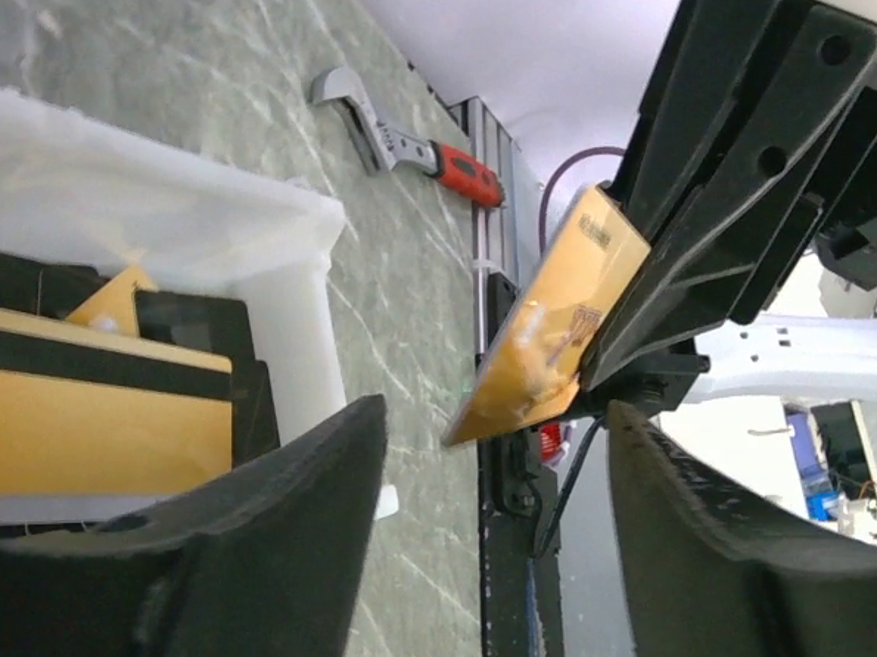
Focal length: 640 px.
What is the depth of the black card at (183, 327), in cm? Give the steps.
True span ~ 4.7 cm
Edges: (139, 323), (251, 335)
Span in pixels = sqrt((251 - 139)**2 + (335 - 323)**2) = 113 px
Distance from the camera = focal length * true span / span in pixels = 640 * 4.7 / 113 = 26.6 cm
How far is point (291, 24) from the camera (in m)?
0.378
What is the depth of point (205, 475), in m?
0.236
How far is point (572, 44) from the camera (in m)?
0.562
